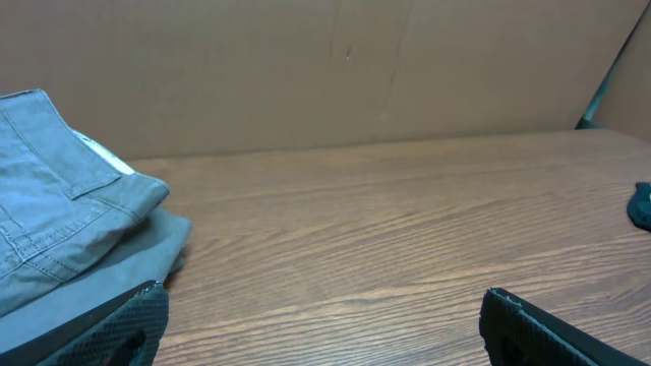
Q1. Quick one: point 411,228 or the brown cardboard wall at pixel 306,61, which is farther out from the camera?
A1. brown cardboard wall at pixel 306,61

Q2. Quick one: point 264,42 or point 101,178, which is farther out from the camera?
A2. point 264,42

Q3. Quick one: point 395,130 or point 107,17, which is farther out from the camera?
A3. point 395,130

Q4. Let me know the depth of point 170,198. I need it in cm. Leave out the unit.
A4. 46.1

